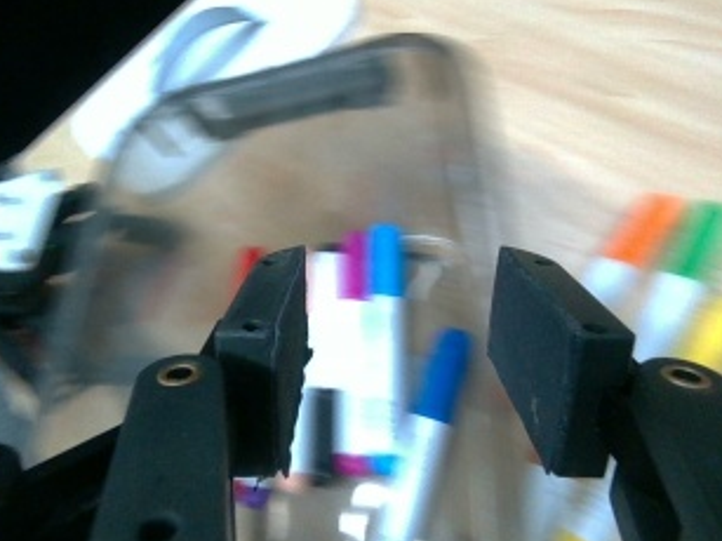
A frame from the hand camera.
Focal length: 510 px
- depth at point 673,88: 302 millimetres
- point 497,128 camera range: 328 millimetres
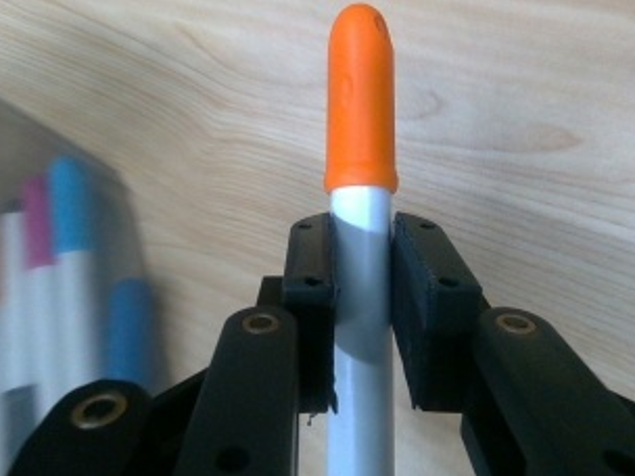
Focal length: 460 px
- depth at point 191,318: 195 millimetres
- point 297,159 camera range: 193 millimetres
